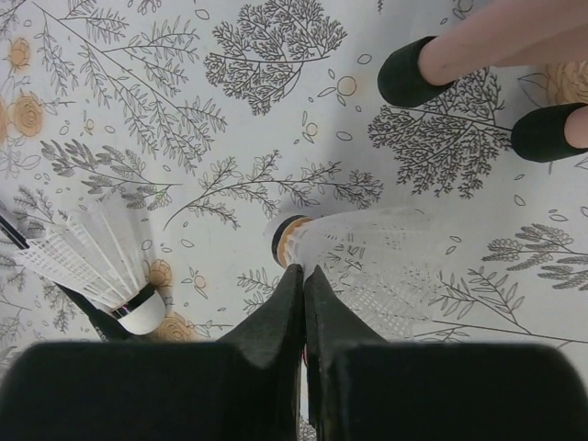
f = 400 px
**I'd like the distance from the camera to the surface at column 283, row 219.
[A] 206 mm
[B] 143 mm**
A

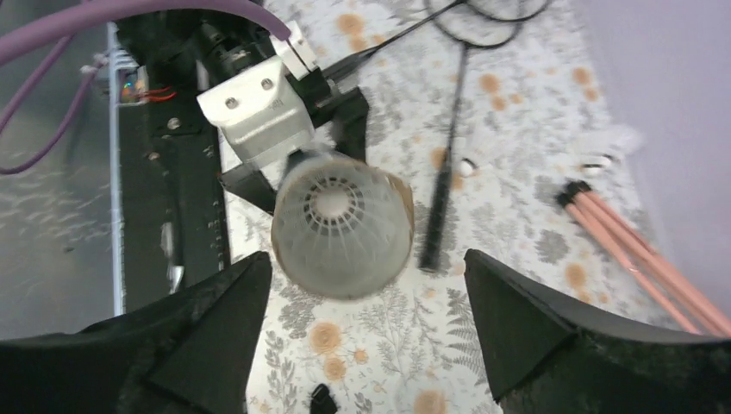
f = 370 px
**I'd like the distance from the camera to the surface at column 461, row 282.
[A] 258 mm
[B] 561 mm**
B

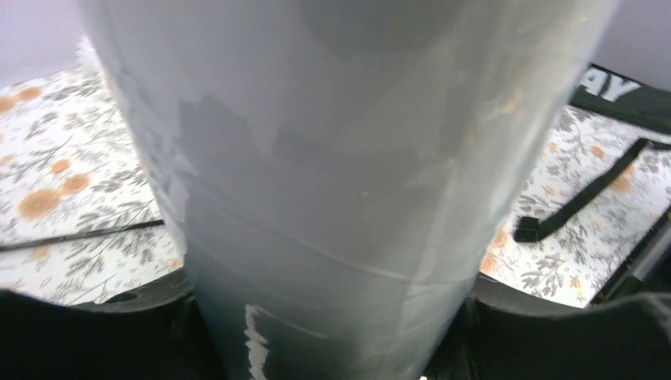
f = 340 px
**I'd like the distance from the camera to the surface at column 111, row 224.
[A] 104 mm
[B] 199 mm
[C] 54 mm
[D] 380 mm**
D

